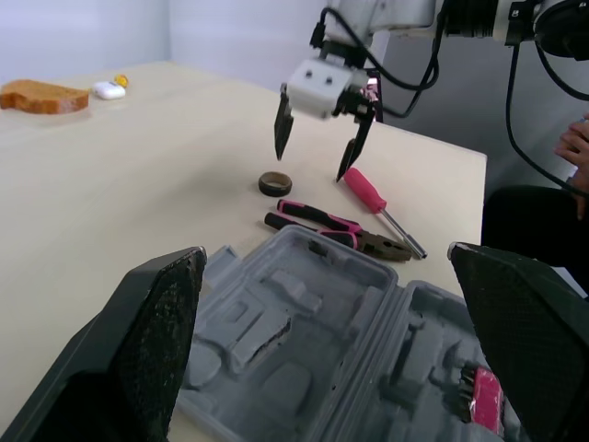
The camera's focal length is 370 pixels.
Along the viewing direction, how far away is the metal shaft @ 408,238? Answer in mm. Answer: 390 millimetres
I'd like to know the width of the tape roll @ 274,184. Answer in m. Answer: 0.040 metres
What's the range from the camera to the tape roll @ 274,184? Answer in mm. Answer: 449 millimetres
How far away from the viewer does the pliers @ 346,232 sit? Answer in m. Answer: 0.372 metres
